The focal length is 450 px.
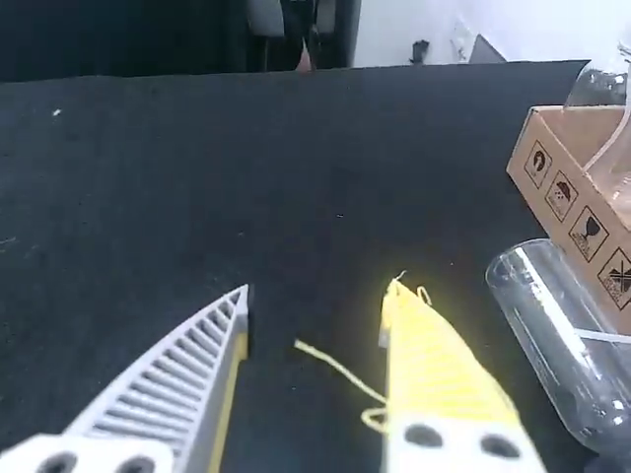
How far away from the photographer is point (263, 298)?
256 millimetres

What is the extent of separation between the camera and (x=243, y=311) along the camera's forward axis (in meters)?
0.117

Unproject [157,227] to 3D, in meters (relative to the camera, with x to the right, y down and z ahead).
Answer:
(-0.094, -0.003, 0.295)

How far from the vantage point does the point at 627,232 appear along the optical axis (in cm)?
23.3

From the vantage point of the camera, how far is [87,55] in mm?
639

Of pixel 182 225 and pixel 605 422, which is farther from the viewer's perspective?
pixel 182 225

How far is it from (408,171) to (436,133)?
6.0 cm

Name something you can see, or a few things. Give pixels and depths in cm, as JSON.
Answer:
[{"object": "bare bottle", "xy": [552, 336], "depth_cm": 21.9}]

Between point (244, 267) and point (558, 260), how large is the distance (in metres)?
0.175

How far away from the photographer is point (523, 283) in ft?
0.790

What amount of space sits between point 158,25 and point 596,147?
1.920 feet

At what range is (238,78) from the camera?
437 millimetres

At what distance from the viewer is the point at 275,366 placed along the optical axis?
227 mm

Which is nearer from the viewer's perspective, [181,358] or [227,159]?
[181,358]

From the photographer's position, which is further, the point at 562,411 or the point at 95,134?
the point at 95,134

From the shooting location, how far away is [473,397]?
0.088m

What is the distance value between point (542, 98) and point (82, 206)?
402 mm

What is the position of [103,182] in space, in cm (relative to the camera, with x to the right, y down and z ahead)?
(-14.3, -3.5, 32.6)
